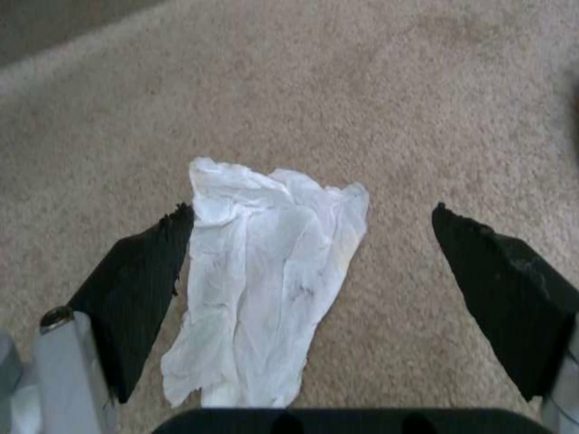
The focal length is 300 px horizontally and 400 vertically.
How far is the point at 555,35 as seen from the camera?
0.220 meters

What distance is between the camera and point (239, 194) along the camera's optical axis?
0.542ft

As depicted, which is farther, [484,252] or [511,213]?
[511,213]

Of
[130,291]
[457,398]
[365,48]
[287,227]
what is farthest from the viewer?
[365,48]

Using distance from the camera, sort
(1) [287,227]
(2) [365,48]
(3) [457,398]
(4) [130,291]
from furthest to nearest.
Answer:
(2) [365,48] → (1) [287,227] → (3) [457,398] → (4) [130,291]

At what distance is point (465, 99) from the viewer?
204 millimetres

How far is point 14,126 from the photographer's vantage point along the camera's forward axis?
23.1 centimetres

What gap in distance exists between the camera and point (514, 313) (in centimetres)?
8.0

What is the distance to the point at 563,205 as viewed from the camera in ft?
0.530

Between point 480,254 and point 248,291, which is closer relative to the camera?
point 480,254

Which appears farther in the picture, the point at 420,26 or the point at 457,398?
the point at 420,26

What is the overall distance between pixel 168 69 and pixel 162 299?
0.202 m

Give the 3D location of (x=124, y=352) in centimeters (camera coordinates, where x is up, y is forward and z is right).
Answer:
(-2.6, 7.5, -4.3)

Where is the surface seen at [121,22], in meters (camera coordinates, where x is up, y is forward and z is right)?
(0.146, 0.291, -0.169)

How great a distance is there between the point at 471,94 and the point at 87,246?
0.263 metres

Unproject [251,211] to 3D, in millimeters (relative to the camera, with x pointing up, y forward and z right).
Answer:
(2, 167, -22)

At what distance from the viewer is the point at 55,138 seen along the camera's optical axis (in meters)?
0.222

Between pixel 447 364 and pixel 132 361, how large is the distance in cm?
12.7

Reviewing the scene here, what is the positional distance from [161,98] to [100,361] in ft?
0.648

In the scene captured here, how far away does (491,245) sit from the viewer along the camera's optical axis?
0.088 m

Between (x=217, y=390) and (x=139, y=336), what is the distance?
54mm

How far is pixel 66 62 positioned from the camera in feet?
0.875

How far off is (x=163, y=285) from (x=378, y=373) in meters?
0.096
